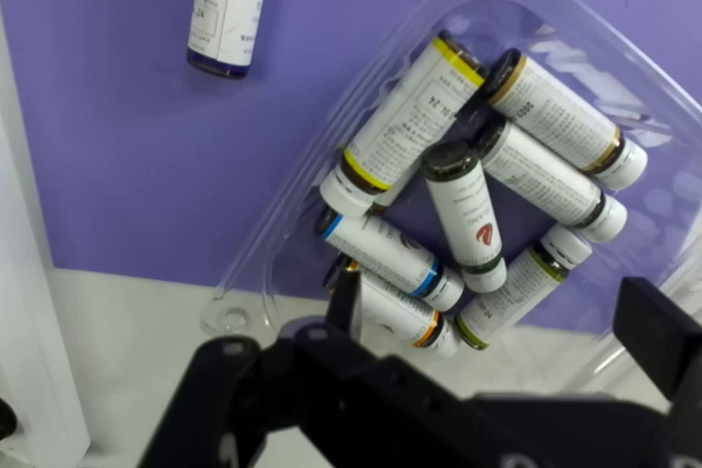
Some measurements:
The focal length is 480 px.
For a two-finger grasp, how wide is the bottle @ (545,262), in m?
Roughly 0.02 metres.
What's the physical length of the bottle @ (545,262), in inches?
Roughly 3 inches.
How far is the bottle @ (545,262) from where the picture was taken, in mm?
Roughly 232 millimetres.
